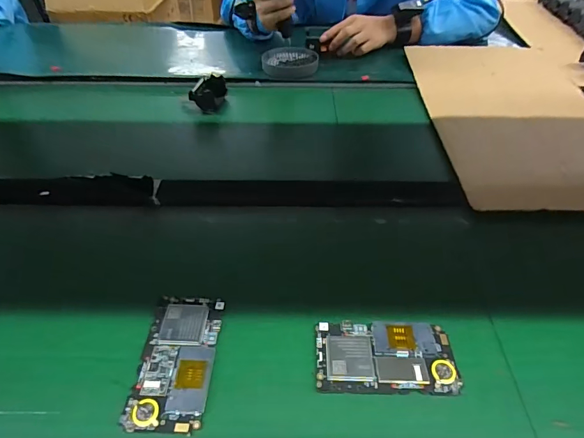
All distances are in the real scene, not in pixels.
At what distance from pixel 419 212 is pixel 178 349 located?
32.5 centimetres

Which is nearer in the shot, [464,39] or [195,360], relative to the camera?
[195,360]

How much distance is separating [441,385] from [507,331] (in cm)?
9.3

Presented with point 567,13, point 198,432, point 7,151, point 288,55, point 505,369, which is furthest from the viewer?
point 567,13

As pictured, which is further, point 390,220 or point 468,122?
point 468,122

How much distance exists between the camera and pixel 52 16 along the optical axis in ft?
3.687

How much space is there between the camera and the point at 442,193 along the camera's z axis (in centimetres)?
53.1

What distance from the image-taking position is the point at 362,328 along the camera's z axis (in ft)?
1.222

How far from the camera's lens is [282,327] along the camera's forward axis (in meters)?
0.379

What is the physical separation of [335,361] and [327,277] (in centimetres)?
11.5

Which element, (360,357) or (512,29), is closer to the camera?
(360,357)

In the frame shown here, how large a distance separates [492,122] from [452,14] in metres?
0.382

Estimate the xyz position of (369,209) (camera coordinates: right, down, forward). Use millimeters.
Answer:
(101, -13, 502)

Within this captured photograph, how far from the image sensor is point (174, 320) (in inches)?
14.96

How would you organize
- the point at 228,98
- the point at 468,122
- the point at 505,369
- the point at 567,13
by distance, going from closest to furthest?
1. the point at 505,369
2. the point at 468,122
3. the point at 228,98
4. the point at 567,13

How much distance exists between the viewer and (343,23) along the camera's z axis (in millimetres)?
826

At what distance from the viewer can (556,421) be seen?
1.036 ft

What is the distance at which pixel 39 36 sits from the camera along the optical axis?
1.077 m

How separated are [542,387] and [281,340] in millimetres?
230

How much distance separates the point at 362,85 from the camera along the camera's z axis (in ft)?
2.423

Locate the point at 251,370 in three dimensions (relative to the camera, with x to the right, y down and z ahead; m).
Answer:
(-0.037, 0.135, 0.347)

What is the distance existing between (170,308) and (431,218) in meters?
0.323

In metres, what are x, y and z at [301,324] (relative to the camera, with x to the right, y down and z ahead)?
(0.009, 0.103, 0.380)
